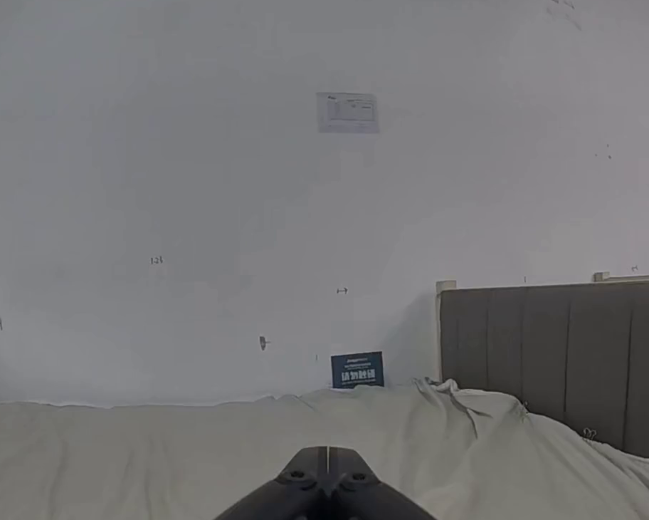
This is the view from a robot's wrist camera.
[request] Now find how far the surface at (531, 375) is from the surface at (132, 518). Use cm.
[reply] 79.3 centimeters
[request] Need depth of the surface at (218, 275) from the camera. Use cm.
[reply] 128.1 centimeters
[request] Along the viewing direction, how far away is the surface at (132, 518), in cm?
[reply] 46.5 centimeters
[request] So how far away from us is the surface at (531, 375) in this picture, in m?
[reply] 0.765 meters
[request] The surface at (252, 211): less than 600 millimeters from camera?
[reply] no
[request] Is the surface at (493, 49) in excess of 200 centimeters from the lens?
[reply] no
